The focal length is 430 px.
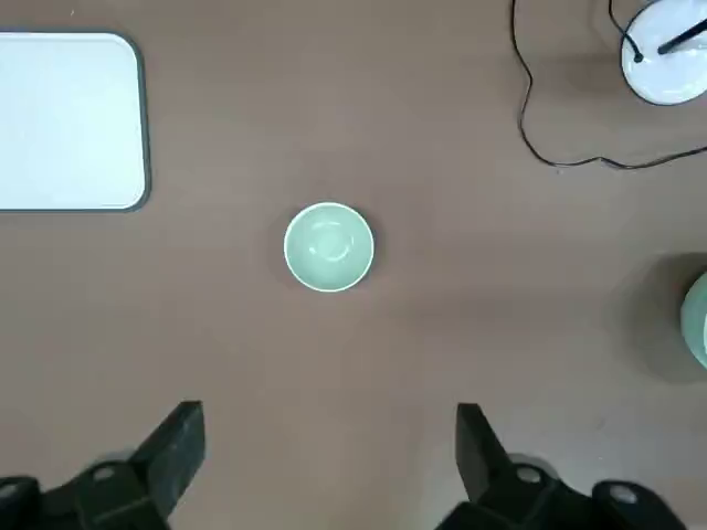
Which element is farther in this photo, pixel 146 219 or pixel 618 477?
pixel 618 477

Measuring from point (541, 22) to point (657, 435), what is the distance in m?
0.64

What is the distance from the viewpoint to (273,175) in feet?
2.03

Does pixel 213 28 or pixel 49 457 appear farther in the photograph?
pixel 49 457

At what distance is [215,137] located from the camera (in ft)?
2.00

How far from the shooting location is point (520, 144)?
607 mm

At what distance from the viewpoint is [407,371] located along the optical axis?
2.151 feet

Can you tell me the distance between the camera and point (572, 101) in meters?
0.60

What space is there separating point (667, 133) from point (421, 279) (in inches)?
15.93

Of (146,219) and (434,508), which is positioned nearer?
(146,219)

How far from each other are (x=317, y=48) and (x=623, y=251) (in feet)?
1.74

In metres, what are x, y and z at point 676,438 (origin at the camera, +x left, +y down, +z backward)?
(-0.503, 0.263, -0.665)

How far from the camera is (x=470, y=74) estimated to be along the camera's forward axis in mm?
595

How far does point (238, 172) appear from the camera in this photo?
0.62 m

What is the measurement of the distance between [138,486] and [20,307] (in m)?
0.72

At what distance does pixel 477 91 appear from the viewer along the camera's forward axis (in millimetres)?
598

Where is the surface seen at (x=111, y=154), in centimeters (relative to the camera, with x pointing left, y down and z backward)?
(35.0, -16.8, -60.9)

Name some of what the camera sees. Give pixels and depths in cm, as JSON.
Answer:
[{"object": "small green bowl", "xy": [330, 247], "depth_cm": 62.1}]
